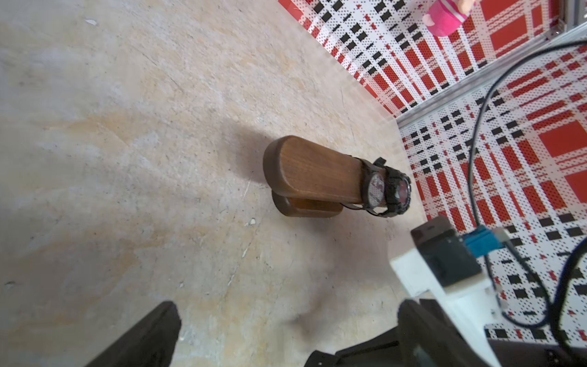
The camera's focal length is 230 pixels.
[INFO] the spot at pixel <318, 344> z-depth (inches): 10
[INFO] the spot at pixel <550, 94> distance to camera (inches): 25
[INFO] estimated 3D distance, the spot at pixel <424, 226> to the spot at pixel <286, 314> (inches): 6
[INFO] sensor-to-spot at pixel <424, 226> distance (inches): 6
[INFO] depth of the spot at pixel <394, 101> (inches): 32
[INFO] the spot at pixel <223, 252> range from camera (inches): 8
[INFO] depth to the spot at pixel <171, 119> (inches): 9
